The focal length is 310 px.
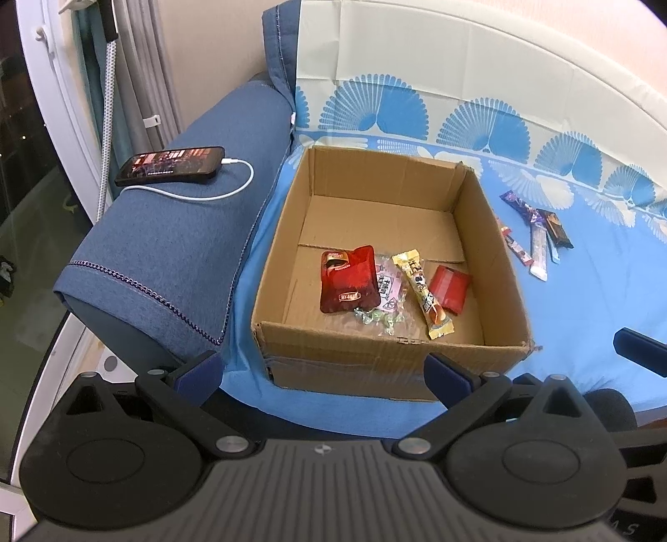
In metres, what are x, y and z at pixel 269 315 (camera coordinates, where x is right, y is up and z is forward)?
(-0.059, -0.039, 0.323)

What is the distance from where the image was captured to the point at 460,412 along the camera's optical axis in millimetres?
72

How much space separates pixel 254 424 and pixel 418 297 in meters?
0.259

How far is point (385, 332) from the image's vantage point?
0.372 metres

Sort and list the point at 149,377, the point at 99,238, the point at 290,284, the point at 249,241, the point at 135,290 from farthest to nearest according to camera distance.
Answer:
the point at 249,241
the point at 290,284
the point at 99,238
the point at 135,290
the point at 149,377

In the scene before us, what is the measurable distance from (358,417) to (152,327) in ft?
0.818

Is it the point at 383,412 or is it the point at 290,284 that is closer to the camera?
the point at 383,412

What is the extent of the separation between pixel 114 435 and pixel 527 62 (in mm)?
919

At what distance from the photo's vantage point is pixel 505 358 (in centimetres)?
26.7

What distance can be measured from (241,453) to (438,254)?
46.3 cm

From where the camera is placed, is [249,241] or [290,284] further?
[249,241]

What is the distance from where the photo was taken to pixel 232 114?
53.1 cm

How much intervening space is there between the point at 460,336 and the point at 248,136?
46.6 cm

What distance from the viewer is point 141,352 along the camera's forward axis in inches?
12.05

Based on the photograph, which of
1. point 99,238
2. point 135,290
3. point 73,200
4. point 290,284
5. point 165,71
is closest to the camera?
point 135,290

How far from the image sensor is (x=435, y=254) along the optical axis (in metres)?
0.468

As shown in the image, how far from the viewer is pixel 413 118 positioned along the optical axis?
2.201ft

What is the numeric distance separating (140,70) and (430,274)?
85.5cm

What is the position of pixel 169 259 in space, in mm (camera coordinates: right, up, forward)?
(-170, 21, 308)

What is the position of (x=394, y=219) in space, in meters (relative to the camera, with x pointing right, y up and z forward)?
(0.118, 0.101, 0.519)

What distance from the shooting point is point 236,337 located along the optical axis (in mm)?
385

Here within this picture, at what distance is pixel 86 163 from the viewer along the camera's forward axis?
782mm

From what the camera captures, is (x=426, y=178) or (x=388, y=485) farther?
(x=426, y=178)
